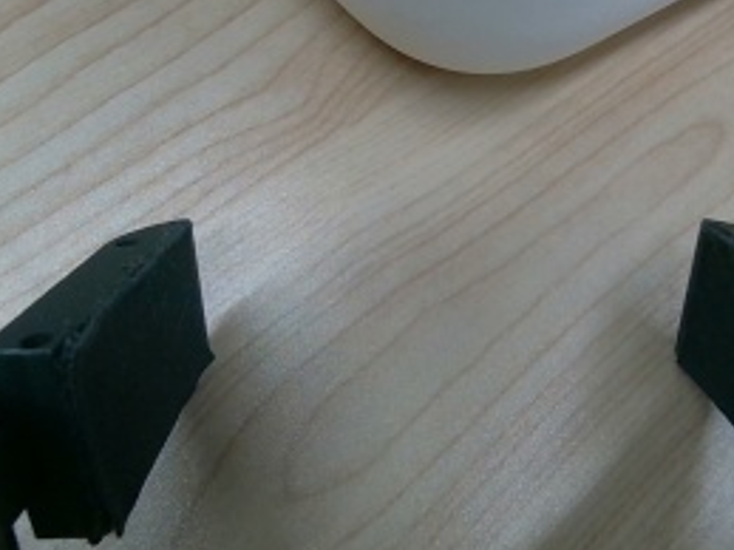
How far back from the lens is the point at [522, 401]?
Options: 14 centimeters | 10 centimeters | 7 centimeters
10 centimeters
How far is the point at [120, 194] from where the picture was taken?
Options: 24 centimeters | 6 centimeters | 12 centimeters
12 centimeters
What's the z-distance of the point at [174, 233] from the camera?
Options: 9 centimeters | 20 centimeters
9 centimeters
